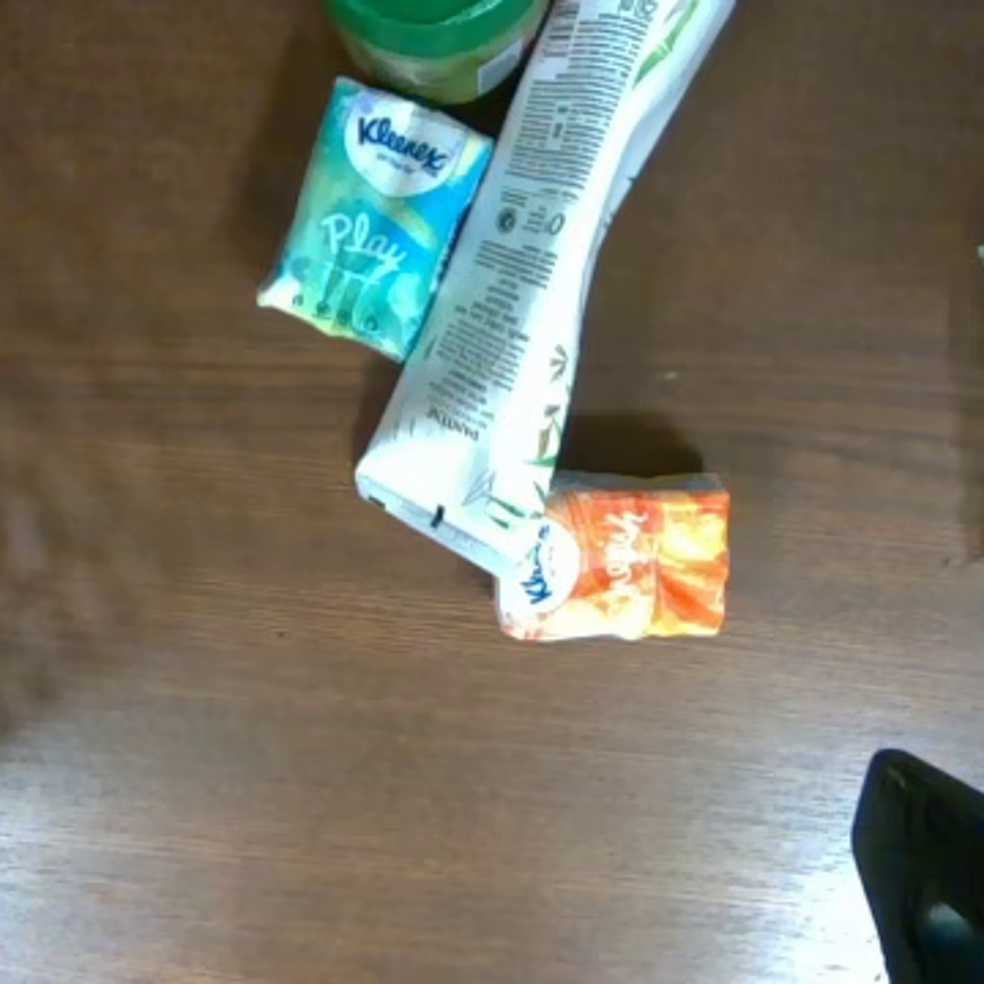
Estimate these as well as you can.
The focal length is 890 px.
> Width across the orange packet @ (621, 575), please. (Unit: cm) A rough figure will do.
6 cm.
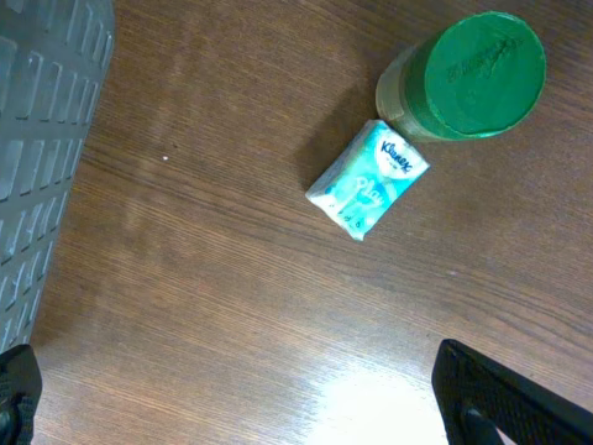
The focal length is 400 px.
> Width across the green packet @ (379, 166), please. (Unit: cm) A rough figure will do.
5 cm.
